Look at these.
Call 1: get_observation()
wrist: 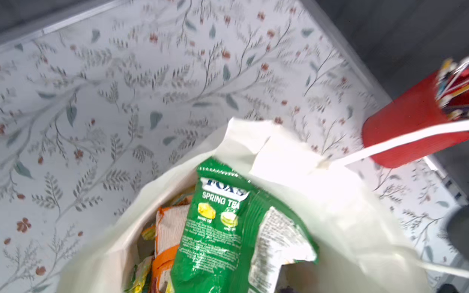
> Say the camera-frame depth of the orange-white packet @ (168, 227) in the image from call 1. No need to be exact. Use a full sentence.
Along the camera's viewing axis, the orange-white packet @ (168, 227) in the image from call 1 is 23 centimeters out.
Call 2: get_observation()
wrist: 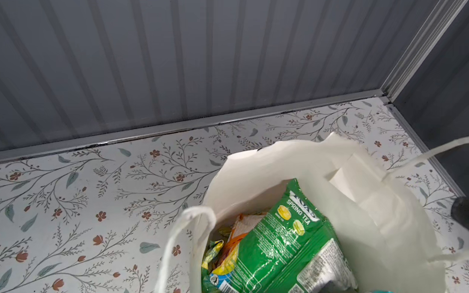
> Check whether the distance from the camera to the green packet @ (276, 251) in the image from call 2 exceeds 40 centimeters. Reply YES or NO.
NO
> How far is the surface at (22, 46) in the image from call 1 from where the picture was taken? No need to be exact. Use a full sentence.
The camera is separated from the surface at (22, 46) in the image from call 1 by 42 centimeters.
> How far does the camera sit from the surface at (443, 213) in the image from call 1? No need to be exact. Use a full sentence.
The depth at the surface at (443, 213) in the image from call 1 is 45 centimeters.
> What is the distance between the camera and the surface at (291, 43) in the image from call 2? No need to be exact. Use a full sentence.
Judging by eye, the surface at (291, 43) in the image from call 2 is 54 centimeters from the camera.
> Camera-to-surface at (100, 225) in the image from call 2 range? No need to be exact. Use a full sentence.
The depth of the surface at (100, 225) in the image from call 2 is 43 centimeters.
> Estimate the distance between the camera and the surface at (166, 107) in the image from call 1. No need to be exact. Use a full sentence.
In camera coordinates, the surface at (166, 107) in the image from call 1 has a depth of 43 centimeters.
